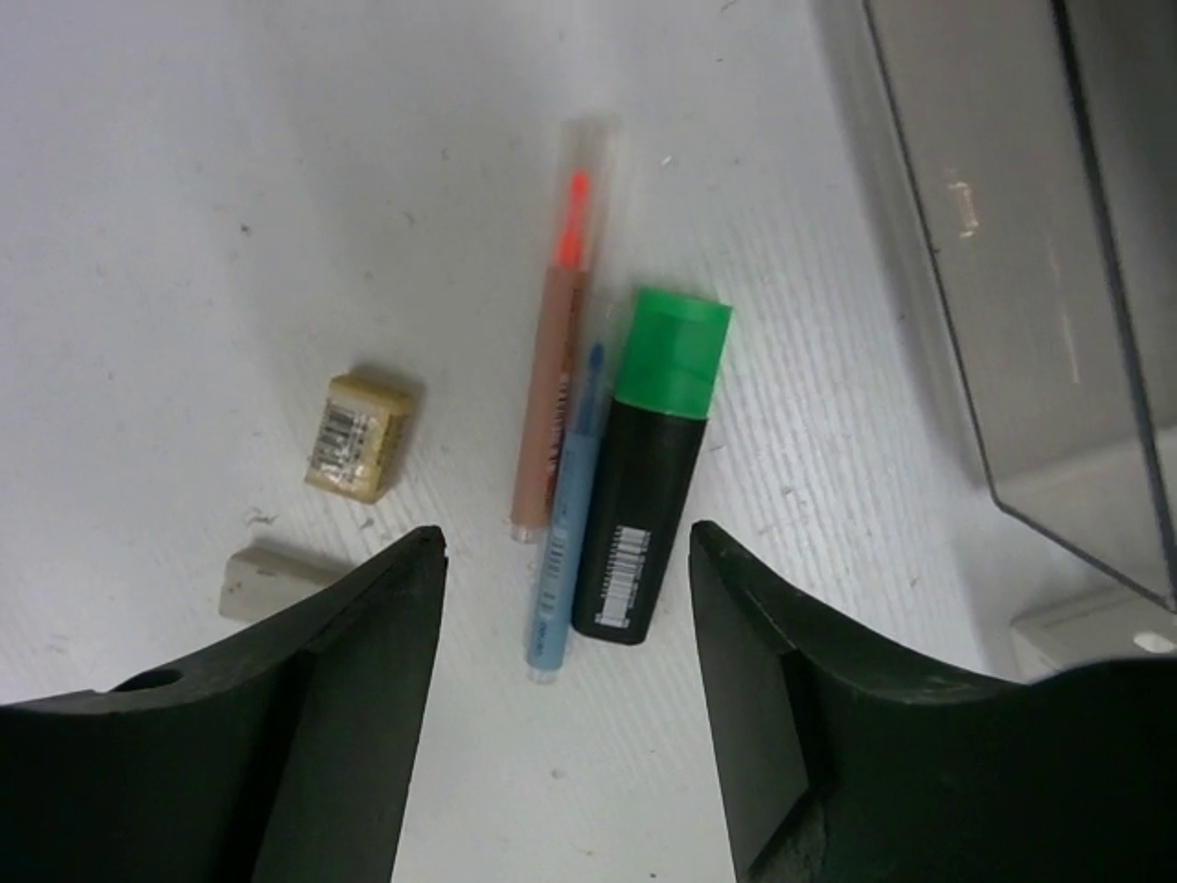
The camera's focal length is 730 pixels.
If pixels are streamed from the bottom row upward, does the blue pen located at (582, 440) arrive after the orange pen located at (565, 284)?
no
Cropping in from just one edge, from which edge, top or bottom, would the orange pen located at (565, 284) survive longer than the blue pen located at (582, 440)?
bottom
